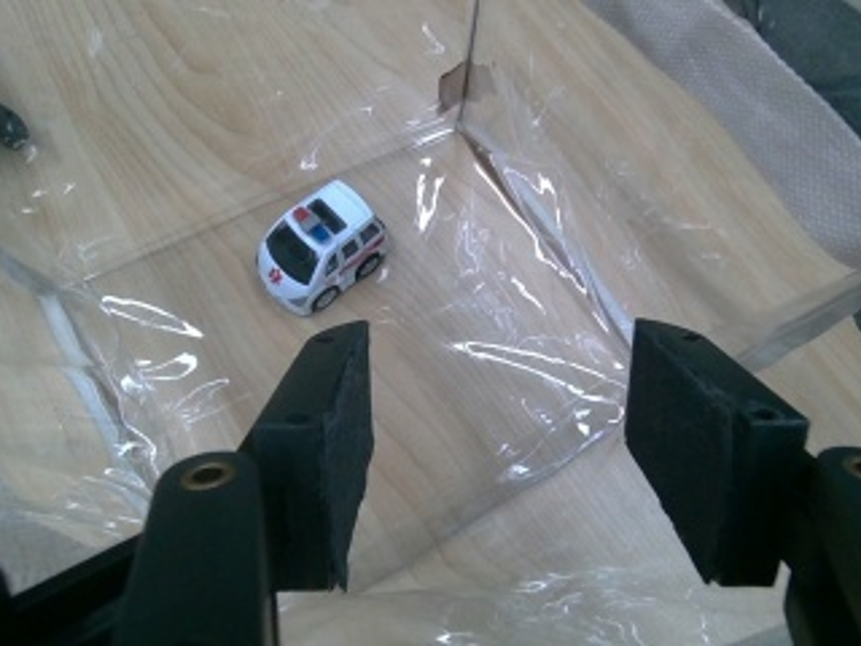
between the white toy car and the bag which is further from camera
bag
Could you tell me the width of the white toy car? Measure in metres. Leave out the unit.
0.061
